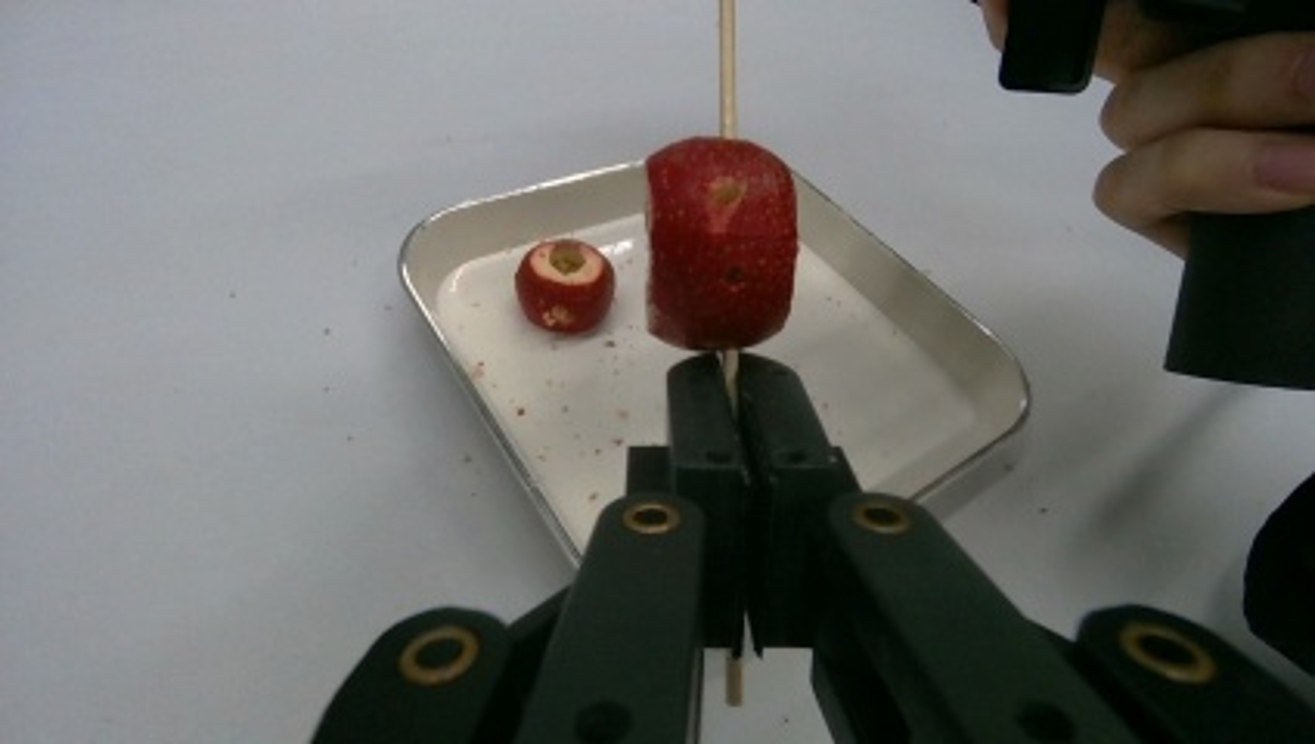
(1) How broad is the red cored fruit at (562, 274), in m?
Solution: Around 0.028 meters.
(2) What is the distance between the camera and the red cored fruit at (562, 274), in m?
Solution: Around 0.196 meters.
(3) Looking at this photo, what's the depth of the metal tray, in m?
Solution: Around 0.213 meters.
